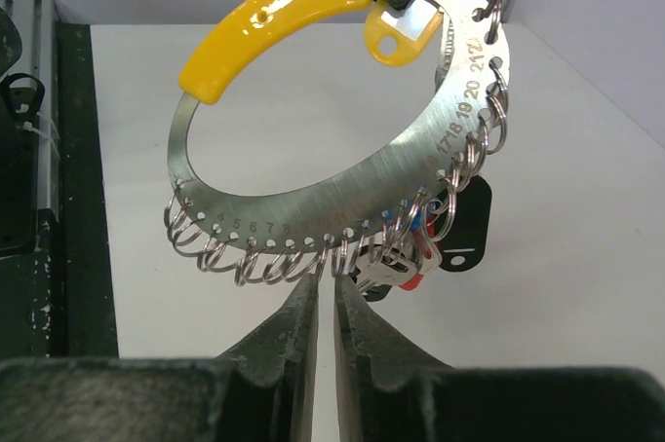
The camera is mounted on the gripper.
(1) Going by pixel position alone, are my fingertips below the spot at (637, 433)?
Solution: No.
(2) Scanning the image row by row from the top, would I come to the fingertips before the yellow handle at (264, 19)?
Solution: No.
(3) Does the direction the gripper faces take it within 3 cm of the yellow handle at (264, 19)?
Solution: No
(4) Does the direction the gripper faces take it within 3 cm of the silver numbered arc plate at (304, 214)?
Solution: Yes
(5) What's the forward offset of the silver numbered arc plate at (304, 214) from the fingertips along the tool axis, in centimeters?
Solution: Roughly 1.8 cm.
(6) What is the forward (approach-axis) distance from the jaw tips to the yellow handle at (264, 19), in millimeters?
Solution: The yellow handle at (264, 19) is 63 mm ahead.
